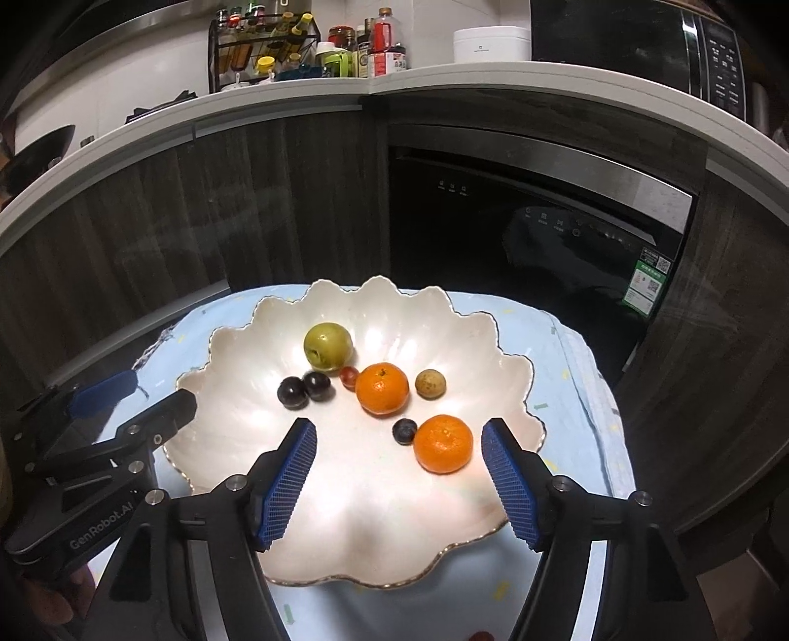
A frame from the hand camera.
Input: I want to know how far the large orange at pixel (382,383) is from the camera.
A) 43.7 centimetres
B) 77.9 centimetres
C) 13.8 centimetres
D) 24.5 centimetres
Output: D)
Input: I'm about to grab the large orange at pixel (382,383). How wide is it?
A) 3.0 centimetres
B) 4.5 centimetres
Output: B)
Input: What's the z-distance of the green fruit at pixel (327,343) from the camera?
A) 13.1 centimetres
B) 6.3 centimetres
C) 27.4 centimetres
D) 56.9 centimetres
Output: C)
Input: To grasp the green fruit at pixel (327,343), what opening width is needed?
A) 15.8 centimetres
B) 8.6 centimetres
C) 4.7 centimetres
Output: C)
